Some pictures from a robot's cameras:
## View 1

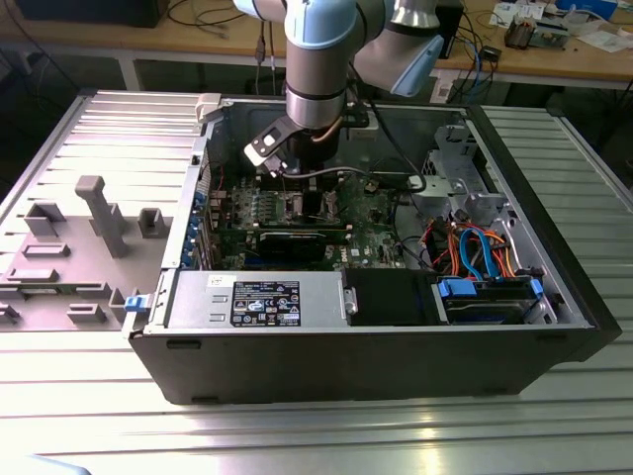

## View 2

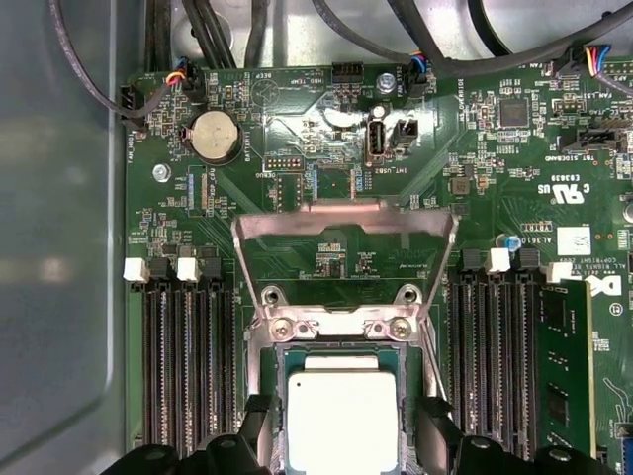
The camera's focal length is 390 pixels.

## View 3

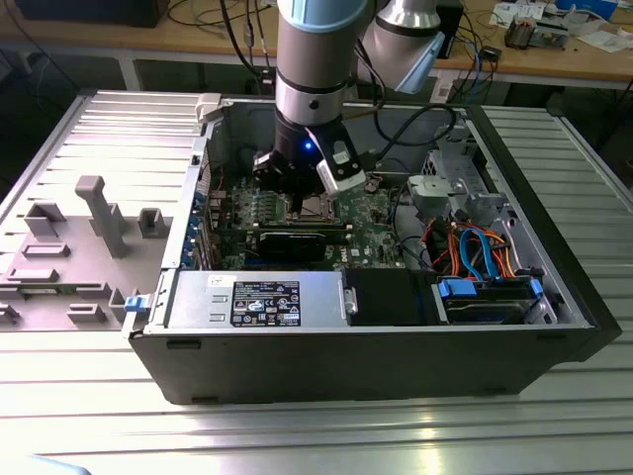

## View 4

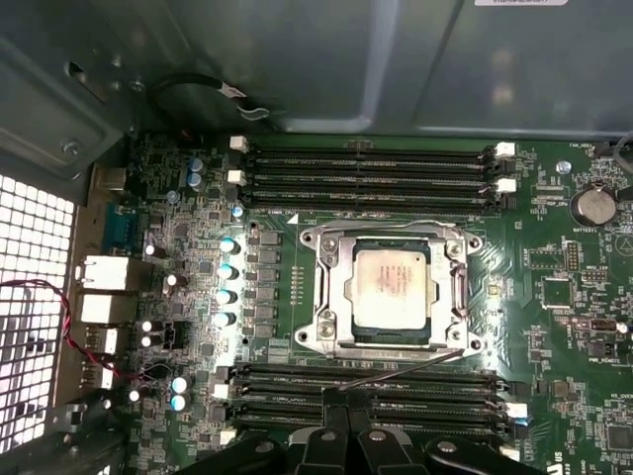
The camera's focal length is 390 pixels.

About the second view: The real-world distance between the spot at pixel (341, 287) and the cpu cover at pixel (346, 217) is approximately 2.9 centimeters.
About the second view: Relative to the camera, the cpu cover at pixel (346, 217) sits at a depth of 16.1 centimeters.
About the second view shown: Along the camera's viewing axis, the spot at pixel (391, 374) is 15.3 centimeters out.
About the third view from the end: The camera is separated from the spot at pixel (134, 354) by 16.1 centimeters.
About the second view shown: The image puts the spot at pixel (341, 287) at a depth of 16.0 centimeters.
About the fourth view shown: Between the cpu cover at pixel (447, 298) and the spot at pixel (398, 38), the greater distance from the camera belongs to the cpu cover at pixel (447, 298).
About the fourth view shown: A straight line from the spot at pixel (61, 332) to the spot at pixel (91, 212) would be 6.3 centimeters long.
